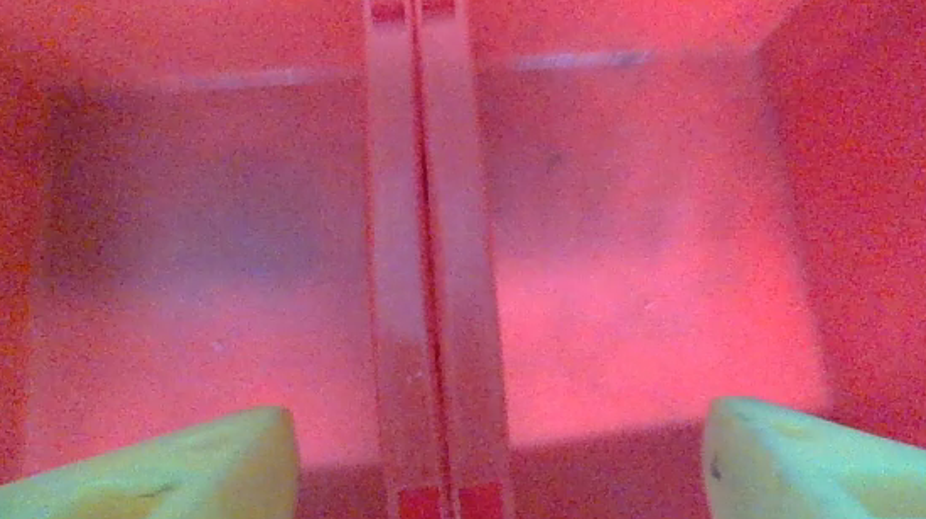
[request] How far is the divider near (417, 294) from the fingertips, broken down into sideways, up-down and forward-back (inches)? Digits only. Positive means right and up and forward.
[reply] (-0.5, 0.3, 0.9)
